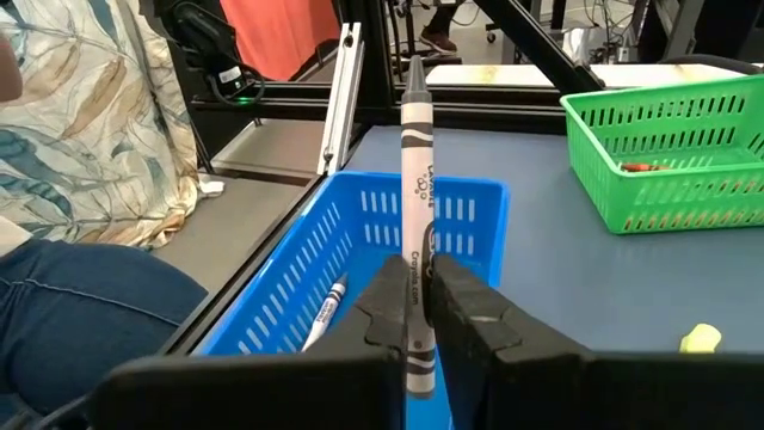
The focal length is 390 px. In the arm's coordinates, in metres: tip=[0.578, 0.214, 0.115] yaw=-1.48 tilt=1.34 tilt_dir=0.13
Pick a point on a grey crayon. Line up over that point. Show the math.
Grey crayon: at (416, 204)
Going straight down, the gripper lands at: (420, 279)
Gap right in the picture ≈ 0.001 m
Gap up in the picture ≈ 0.006 m
Picture right, in the arm's axes = (cos(yaw), sin(yaw)) = (cos(-1.48), sin(-1.48)) = (0.091, -0.996)
Picture up, in the arm's axes = (-sin(yaw), cos(yaw)) = (0.996, 0.091)
Move = gap right * picture right + gap up * picture up = 0.001 * (0.091, -0.996) + 0.006 * (0.996, 0.091) = (0.006, 0.000) m
New position = tip + move = (0.578, 0.214) + (0.006, 0.000) = (0.584, 0.214) m
Length of the move = sqrt(0.006^2 + 0.000^2) = 0.006 m
Lined up before moving (within 0.02 m)? 0.006 < 0.02, so yes
